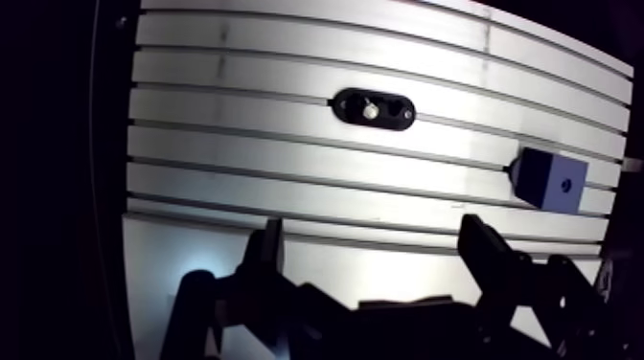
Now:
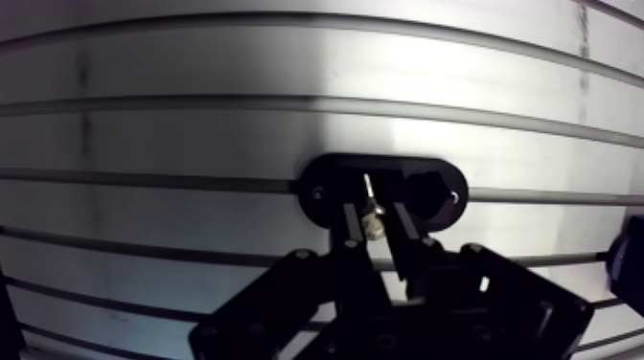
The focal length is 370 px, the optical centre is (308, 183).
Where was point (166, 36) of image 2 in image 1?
[274, 24]
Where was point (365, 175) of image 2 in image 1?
[366, 98]
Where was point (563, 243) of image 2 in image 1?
[476, 153]
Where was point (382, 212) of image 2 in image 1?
[374, 106]
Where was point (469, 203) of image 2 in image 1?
[416, 120]
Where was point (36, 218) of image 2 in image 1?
[172, 114]
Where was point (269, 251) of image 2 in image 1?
[316, 134]
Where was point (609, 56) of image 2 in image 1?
[504, 52]
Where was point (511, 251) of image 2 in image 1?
[442, 151]
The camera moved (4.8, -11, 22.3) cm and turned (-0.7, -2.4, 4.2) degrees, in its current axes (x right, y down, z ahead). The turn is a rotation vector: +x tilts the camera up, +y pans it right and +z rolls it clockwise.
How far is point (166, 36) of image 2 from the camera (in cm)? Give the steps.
Match in image 1: (274, 24)
Lens distortion: too large to triangulate
Estimated depth ≈ 19.8 cm
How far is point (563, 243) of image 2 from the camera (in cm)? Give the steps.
Match in image 1: (476, 153)
Lens distortion: too large to triangulate
Estimated depth ≈ 22.9 cm
